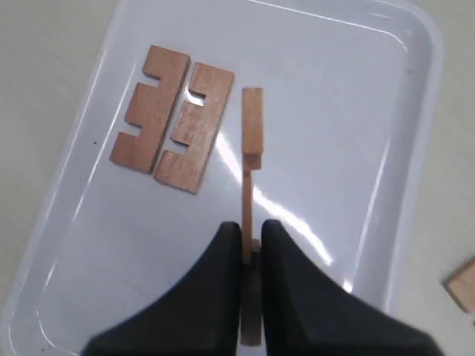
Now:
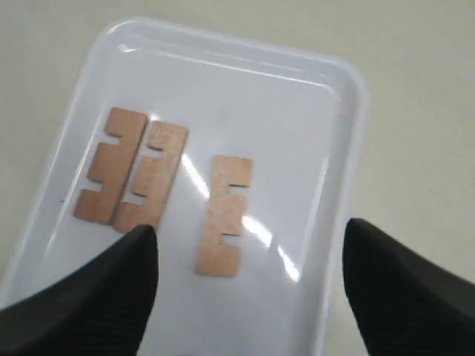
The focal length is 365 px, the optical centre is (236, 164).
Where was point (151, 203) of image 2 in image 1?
[194, 153]
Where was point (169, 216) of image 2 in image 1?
[211, 168]
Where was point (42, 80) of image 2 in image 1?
[77, 11]
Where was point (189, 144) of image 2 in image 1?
[235, 90]
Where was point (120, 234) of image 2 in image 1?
[160, 185]
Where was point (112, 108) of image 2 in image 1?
[151, 46]
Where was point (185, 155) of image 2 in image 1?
[230, 102]
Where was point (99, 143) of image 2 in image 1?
[138, 84]
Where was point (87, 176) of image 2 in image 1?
[124, 119]
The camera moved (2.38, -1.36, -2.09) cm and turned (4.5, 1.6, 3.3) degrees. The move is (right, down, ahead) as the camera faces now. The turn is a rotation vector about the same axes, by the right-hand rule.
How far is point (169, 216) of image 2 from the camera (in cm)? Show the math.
Same point in image 1: (211, 168)
Lens distortion: small
With the camera's turn undone = (211, 168) rotated by (-4.5, -1.6, -3.3) degrees = (202, 199)
Shift in x = 202 - 169 = 33 px
Pixels from centre = 202 - 236 = -34 px
Depth = (focal length * move right - pixels from centre * move ahead) / shift = (365 * 2.38 - (-34) * (-2.09)) / 33 = (868.7 - 71.06) / 33 = 797.64 / 33 = 24.2 cm
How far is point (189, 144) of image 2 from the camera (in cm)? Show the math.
Same point in image 1: (235, 90)
Lens distortion: small
With the camera's turn undone = (235, 90) rotated by (-4.5, -1.6, -3.3) degrees = (221, 120)
Shift in x = 221 - 189 = 32 px
Pixels from centre = 221 - 236 = -15 px
Depth = (focal length * move right - pixels from centre * move ahead) / shift = (365 * 2.38 - (-15) * (-2.09)) / 32 = (868.7 - 31.35) / 32 = 837.35 / 32 = 26.2 cm
